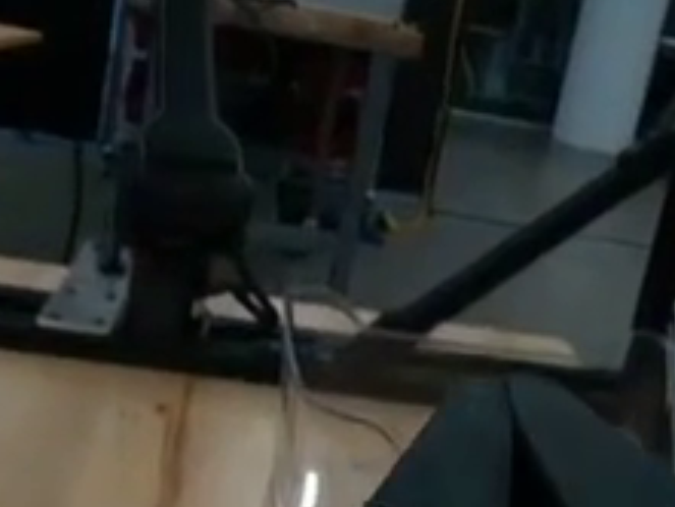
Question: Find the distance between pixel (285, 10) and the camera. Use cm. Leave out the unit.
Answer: 251

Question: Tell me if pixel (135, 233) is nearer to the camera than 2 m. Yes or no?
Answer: yes

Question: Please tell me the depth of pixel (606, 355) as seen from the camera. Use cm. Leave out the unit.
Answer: 80

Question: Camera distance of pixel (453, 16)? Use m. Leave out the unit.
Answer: 3.65

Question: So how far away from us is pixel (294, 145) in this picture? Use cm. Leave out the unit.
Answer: 342

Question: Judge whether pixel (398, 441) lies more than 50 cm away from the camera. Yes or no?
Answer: yes

